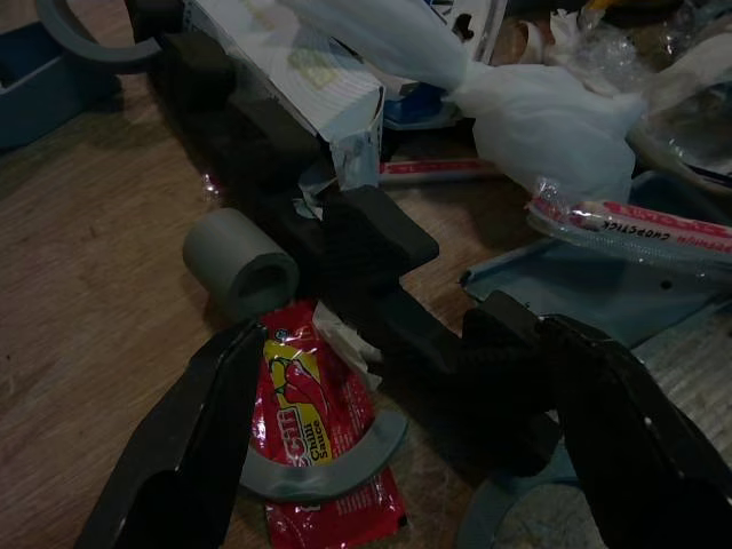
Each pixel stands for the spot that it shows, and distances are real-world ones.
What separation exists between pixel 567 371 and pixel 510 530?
0.063 meters

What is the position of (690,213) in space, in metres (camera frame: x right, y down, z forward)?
(0.107, -0.020, 0.156)

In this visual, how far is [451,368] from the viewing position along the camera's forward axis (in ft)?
0.431

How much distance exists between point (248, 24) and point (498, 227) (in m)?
0.123

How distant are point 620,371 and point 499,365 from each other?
4.7 cm

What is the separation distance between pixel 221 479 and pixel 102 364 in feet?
0.354

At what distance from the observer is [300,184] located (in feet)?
0.531

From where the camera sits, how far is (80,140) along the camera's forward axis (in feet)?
0.681

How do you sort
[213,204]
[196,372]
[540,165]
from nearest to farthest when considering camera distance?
[196,372], [540,165], [213,204]

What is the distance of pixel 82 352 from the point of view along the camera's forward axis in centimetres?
16.3

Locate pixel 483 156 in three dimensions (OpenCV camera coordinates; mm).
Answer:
(37, -38, 153)

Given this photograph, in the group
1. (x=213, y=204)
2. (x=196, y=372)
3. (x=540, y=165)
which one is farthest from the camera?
(x=213, y=204)

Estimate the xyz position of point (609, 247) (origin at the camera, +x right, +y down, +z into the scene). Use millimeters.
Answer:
(72, -8, 141)

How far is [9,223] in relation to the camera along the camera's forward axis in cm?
19.1

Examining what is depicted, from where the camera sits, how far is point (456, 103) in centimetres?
15.7

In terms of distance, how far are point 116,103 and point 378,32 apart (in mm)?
135

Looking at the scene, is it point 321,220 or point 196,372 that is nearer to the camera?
point 196,372

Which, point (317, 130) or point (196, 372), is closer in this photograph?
point (196, 372)

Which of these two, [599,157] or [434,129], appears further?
[434,129]

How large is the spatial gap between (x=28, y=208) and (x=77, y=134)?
0.133 feet

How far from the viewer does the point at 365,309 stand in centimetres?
14.3

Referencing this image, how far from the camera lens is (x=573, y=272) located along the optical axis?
0.502ft

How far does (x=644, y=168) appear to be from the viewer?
16.2 cm
